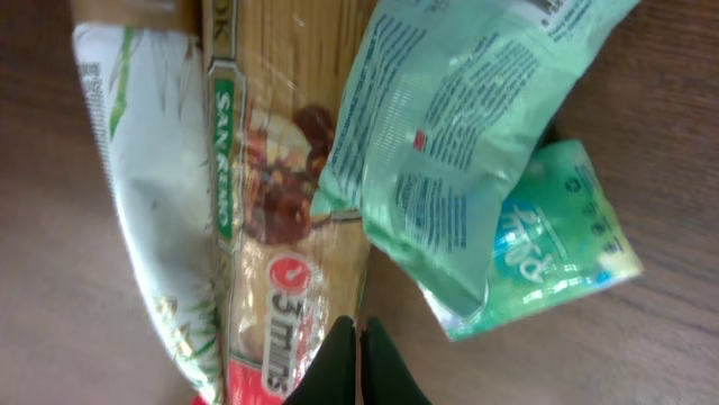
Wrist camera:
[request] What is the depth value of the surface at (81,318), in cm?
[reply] Approx. 26.7 cm
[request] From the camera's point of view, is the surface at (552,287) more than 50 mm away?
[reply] Yes
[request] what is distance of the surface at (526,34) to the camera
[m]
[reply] Approx. 0.098 m
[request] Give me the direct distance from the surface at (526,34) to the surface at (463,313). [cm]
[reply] Approx. 8.1 cm
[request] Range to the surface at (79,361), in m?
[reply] Approx. 0.282 m
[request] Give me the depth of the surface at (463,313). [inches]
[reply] Approx. 4.3 in
